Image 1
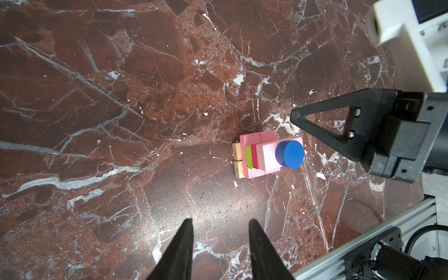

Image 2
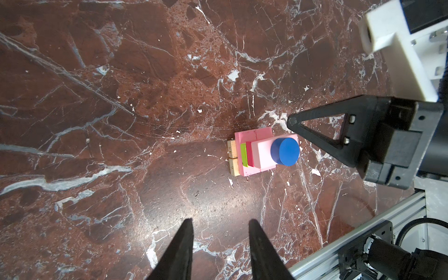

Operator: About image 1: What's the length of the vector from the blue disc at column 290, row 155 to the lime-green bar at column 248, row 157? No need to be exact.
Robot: 2 inches
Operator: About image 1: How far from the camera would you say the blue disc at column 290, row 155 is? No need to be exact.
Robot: 7 inches
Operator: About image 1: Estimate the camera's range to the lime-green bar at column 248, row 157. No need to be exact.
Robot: 9 inches
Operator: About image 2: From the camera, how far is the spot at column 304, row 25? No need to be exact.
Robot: 12 inches
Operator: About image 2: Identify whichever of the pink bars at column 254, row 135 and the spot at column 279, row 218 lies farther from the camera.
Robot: the spot at column 279, row 218
